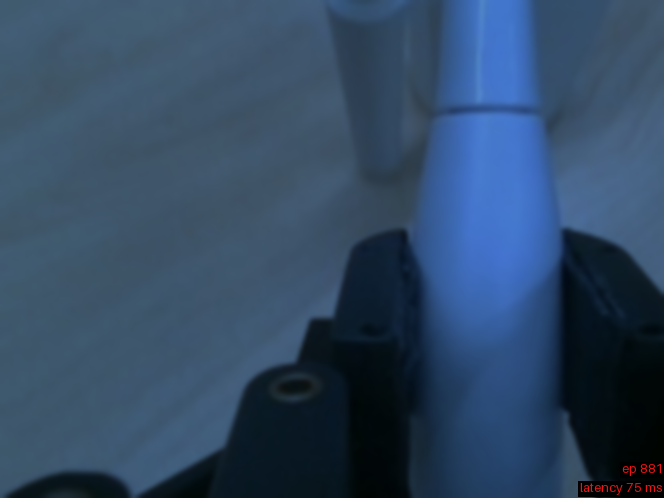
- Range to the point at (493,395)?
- around 0.088 meters
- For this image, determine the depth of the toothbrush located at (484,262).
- around 0.088 meters
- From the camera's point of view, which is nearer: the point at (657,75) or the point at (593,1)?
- the point at (593,1)
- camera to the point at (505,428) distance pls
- around 0.088 meters
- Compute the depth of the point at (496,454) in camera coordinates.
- around 0.088 meters
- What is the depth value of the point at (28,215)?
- around 0.268 meters
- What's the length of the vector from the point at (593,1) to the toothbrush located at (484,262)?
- around 0.146 meters
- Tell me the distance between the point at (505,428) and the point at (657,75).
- around 0.239 meters
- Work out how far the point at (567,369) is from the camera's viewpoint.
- around 0.090 meters
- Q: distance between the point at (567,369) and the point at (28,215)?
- around 0.236 meters
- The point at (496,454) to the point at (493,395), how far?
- around 0.008 meters
